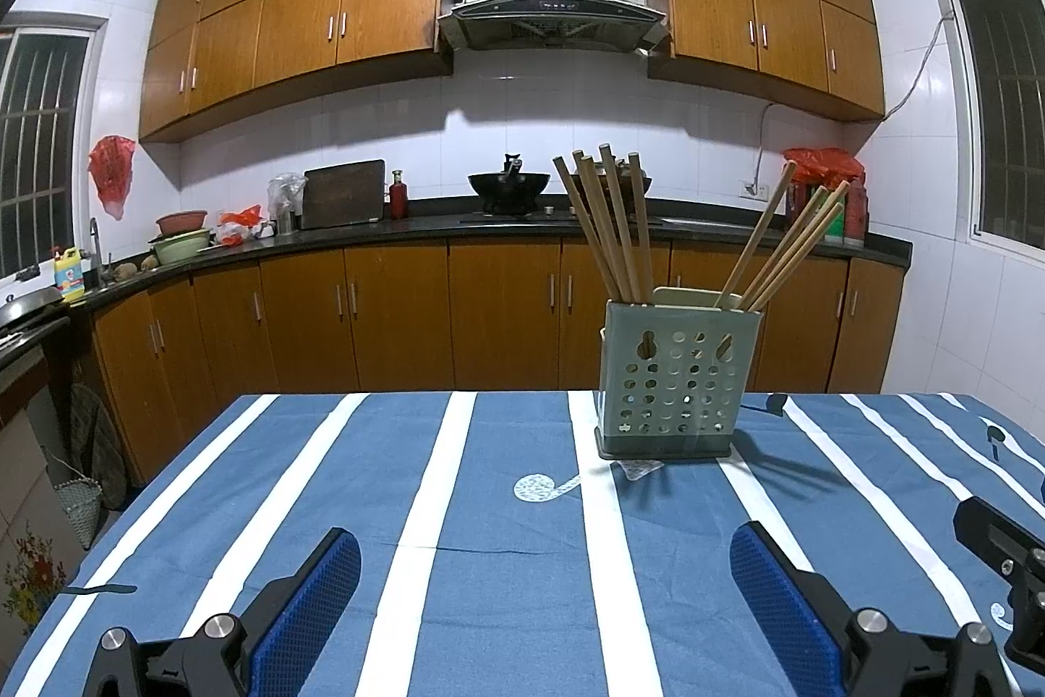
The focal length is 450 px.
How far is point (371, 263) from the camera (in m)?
1.405
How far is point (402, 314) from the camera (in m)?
1.490
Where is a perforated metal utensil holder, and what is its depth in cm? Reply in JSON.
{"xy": [674, 363], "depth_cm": 35.6}
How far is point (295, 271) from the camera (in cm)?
139.5
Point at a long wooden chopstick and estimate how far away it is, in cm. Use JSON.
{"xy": [646, 249], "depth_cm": 29.9}
